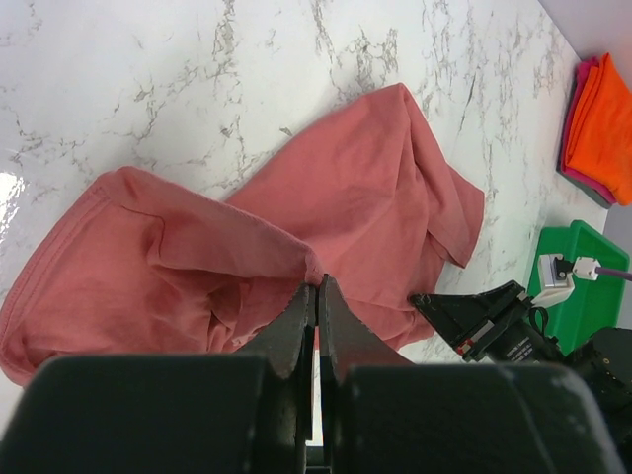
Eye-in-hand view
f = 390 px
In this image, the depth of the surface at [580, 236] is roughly 65.9 cm.
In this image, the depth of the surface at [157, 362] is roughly 3.5 cm.
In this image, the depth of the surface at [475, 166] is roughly 55.0 cm.
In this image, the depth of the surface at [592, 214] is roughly 77.2 cm.
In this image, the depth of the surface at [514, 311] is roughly 39.3 cm.
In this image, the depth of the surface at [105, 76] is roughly 29.2 cm.
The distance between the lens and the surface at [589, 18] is 61.0 cm.
